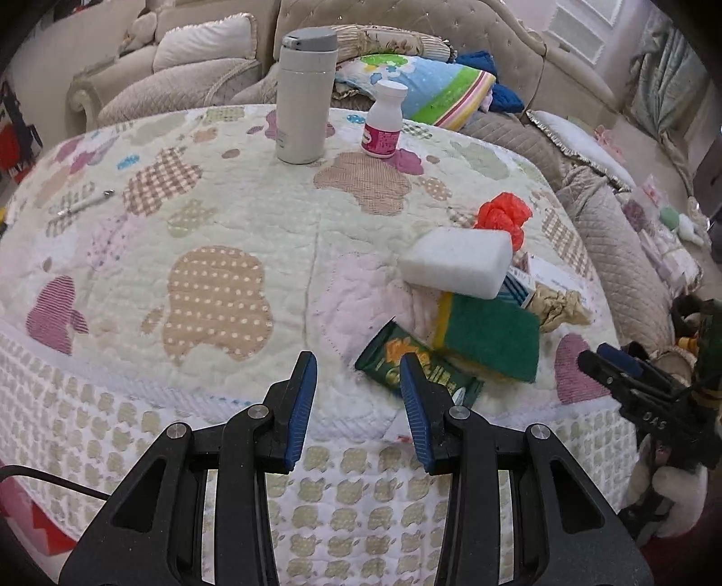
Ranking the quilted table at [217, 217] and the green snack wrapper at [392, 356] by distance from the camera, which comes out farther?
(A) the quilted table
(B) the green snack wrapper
(A)
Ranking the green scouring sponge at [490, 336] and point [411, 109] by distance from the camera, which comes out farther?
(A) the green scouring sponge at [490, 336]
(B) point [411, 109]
(B)
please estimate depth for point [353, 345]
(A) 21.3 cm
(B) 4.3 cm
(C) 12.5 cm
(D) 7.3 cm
(A)
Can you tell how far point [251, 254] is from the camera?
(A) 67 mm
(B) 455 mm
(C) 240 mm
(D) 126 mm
(C)
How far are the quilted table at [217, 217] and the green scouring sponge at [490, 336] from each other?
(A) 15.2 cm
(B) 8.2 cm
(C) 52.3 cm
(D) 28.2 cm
(D)
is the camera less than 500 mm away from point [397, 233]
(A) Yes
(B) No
(A)
